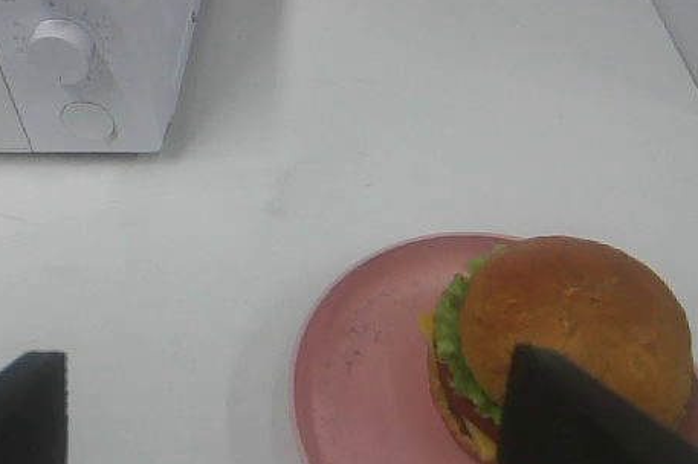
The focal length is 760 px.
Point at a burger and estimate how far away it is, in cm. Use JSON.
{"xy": [567, 325], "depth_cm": 32.6}
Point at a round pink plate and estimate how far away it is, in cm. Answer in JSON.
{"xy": [370, 405], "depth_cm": 41.4}
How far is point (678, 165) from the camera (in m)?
0.531
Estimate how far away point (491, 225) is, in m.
0.501
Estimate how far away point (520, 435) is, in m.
0.113
